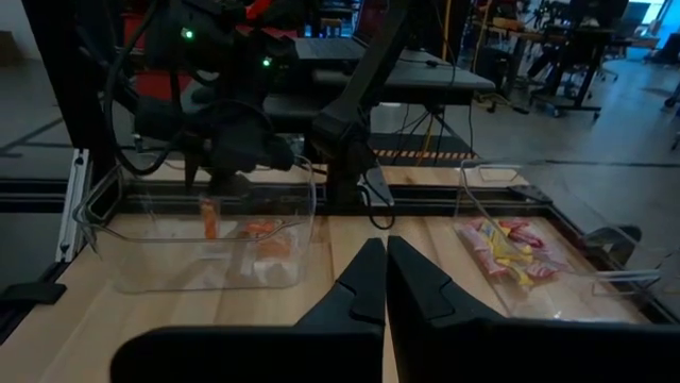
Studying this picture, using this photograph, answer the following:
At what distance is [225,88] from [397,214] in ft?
1.101

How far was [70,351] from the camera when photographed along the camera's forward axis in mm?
337

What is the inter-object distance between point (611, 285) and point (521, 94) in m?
4.757

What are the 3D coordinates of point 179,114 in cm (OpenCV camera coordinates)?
(-17.0, -8.2, 35.7)

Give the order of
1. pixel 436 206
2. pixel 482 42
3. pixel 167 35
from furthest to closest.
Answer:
pixel 482 42 → pixel 436 206 → pixel 167 35

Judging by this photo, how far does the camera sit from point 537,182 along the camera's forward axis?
678mm

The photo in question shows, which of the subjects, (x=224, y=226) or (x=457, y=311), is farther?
(x=224, y=226)

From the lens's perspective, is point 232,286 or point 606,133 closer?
point 232,286

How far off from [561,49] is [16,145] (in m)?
5.224

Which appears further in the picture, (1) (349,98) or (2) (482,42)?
(2) (482,42)

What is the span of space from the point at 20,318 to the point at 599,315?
66.2 cm

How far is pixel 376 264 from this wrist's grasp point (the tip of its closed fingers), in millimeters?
24

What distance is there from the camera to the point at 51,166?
93.04 inches

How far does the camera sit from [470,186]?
662 mm

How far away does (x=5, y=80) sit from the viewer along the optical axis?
3.925 metres

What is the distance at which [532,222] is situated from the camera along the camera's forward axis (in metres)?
0.587

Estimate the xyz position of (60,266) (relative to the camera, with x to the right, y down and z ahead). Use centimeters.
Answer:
(-35.5, 9.2, 42.9)

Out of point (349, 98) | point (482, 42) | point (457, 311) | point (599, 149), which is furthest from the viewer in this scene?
point (482, 42)

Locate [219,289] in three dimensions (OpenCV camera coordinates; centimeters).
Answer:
(-15.0, 11.7, 41.8)

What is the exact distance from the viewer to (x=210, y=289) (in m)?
0.418

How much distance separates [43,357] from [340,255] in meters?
0.333

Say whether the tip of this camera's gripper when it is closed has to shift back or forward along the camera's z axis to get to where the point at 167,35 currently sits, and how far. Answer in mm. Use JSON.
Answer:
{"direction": "forward", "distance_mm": 194}

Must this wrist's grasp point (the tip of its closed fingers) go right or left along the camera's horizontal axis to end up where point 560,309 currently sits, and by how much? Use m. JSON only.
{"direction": "right", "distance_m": 0.261}

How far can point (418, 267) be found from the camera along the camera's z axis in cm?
8.2

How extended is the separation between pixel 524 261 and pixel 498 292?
2.74 inches

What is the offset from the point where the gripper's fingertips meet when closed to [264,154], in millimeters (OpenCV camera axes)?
(-97, -61, 270)

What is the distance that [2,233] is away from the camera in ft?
1.574
